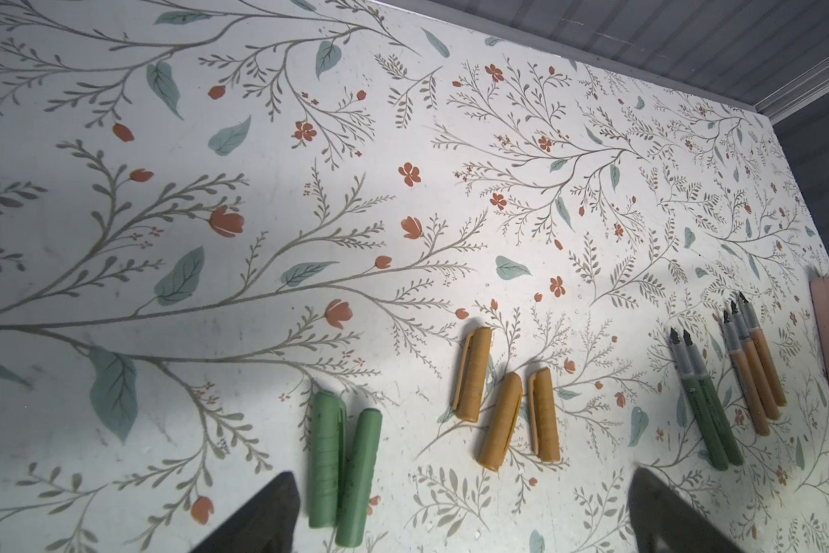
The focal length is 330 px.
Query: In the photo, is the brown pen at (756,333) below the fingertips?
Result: No.
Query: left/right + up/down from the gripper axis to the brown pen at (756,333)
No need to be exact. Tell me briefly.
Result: Go 33 centimetres right and 11 centimetres down.
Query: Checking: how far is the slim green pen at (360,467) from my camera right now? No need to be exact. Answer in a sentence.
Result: The z-distance from the camera to the slim green pen at (360,467) is 17 centimetres.
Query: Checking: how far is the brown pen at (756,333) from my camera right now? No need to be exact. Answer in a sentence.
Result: The z-distance from the camera to the brown pen at (756,333) is 37 centimetres.
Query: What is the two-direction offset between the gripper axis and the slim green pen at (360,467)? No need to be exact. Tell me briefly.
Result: You'd move 5 centimetres left and 6 centimetres down.
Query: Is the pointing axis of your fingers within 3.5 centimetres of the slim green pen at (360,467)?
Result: no
